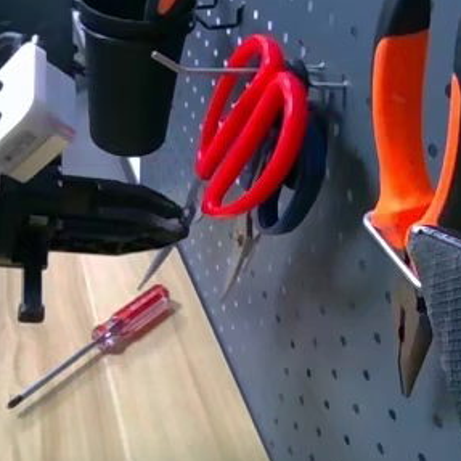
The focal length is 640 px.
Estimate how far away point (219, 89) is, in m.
0.335
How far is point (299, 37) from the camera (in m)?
0.350
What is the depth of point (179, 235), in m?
0.360
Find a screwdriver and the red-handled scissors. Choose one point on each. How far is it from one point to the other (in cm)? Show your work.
Screwdriver: pixel (111, 338), depth ~ 52.5 cm
Red-handled scissors: pixel (272, 101), depth ~ 28.3 cm
Offset in the image plane ~ 17.5 cm
Depth offset = 52.5 - 28.3 = 24.2 cm
Distance = sqrt(offset in the image plane**2 + depth offset**2) = sqrt(17.5**2 + 24.2**2) = 29.9 cm
